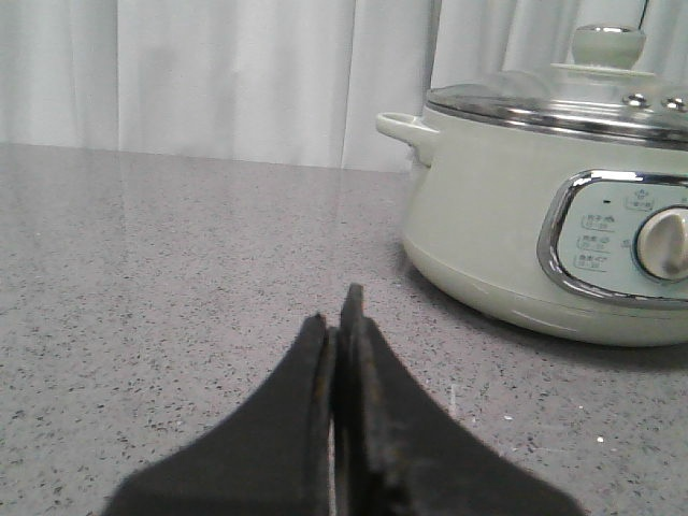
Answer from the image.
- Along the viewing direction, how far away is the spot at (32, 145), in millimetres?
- Roughly 735 millimetres
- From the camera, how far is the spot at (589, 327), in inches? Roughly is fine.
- Roughly 12 inches
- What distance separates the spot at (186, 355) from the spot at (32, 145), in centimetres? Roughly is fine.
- Roughly 59 centimetres
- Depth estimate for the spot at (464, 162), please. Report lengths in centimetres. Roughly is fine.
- Roughly 33 centimetres
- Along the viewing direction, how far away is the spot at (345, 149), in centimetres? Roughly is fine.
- Roughly 77 centimetres
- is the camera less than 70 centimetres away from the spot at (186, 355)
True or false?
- True
